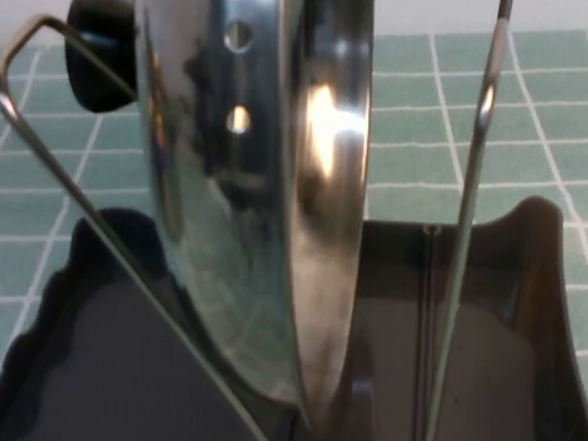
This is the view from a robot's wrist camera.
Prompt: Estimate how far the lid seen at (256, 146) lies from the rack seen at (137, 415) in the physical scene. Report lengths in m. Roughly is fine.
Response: 0.19 meters.

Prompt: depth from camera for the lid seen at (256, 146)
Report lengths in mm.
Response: 181 millimeters.

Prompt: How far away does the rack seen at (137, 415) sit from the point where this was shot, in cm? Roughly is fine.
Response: 34 centimeters.

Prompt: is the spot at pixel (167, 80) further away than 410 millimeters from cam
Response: No.

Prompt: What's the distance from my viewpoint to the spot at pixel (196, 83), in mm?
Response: 177 millimeters.

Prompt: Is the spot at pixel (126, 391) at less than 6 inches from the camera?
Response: No.

